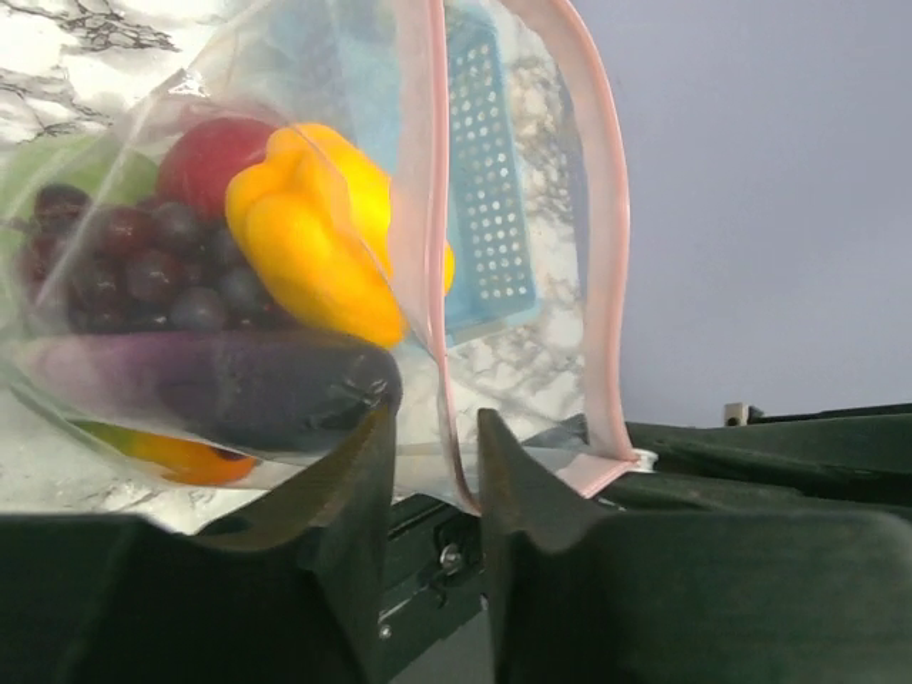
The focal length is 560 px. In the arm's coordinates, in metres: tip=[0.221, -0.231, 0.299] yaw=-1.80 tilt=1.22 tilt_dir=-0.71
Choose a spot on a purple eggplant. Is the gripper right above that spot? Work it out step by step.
Purple eggplant: pixel (282, 391)
Going straight down, the gripper lands at: (74, 414)
Gap right in the picture ≈ -0.014 m, after correcting for the viewing angle (in raw pixels, the point is right of the landing spot)
Gap up in the picture ≈ 0.009 m
Picture right, in the arm's axes = (cos(yaw), sin(yaw)) = (cos(-1.80), sin(-1.80)) = (-0.227, -0.974)
Picture up, in the arm's axes = (-sin(yaw), cos(yaw)) = (0.974, -0.227)
Move = gap right × picture right + gap up × picture up = -0.014 × (-0.227, -0.974) + 0.009 × (0.974, -0.227) = (0.012, 0.012) m
New position = tip + move = (0.221, -0.231) + (0.012, 0.012) = (0.233, -0.219) m
Distance to move = √(0.012² + 0.012²) = 0.017 m
Lined up (within 0.02 m)? 0.017 < 0.02, so yes
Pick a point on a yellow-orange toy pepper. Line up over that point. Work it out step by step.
Yellow-orange toy pepper: pixel (308, 220)
Going straight down, the gripper lands at: (74, 414)
Gap right in the picture ≈ 0.002 m
Gap up in the picture ≈ 0.070 m
Picture right, in the arm's axes = (cos(yaw), sin(yaw)) = (cos(-1.80), sin(-1.80)) = (-0.227, -0.974)
Picture up, in the arm's axes = (-sin(yaw), cos(yaw)) = (0.974, -0.227)
Move = gap right × picture right + gap up × picture up = 0.002 × (-0.227, -0.974) + 0.070 × (0.974, -0.227) = (0.068, -0.018) m
New position = tip + move = (0.221, -0.231) + (0.068, -0.018) = (0.289, -0.249) m
Distance to move = √(0.068² + (-0.018)²) = 0.070 m
Already lined up (within 0.02 m)? 0.070 ≥ 0.02, so no
